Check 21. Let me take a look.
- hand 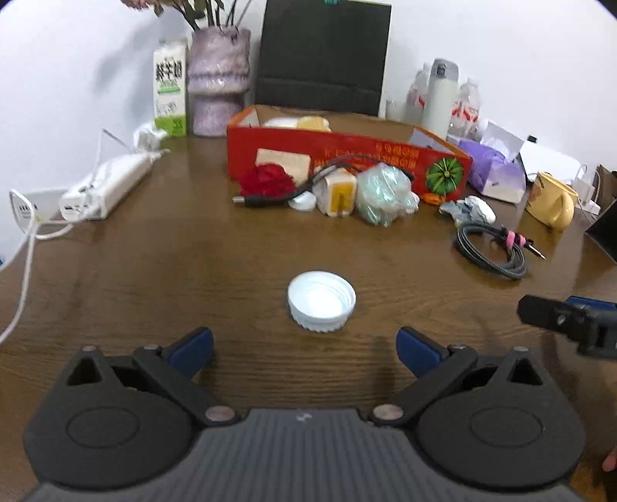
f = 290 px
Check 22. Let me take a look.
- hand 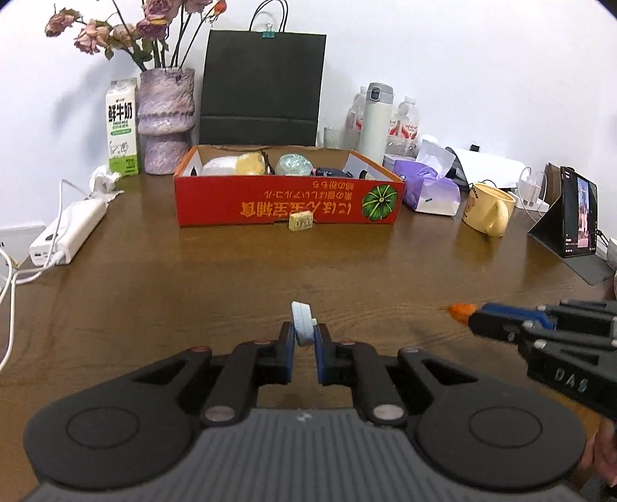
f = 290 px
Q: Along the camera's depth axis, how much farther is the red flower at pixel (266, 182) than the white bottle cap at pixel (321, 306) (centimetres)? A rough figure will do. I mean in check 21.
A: 12 cm
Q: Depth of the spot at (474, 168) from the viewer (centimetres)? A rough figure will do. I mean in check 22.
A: 72 cm
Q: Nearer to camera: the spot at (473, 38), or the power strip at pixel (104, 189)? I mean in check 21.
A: the power strip at pixel (104, 189)
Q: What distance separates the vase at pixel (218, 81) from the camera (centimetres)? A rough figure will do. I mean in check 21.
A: 47 cm
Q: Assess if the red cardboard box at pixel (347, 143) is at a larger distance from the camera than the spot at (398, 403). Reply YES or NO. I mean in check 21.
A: YES
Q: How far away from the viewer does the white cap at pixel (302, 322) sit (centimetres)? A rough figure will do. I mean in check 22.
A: 14 cm
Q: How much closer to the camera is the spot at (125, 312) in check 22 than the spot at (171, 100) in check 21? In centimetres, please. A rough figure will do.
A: 28 cm
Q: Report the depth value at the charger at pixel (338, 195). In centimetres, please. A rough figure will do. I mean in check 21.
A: 28 cm
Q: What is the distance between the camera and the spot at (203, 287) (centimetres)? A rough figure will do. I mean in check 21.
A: 19 cm
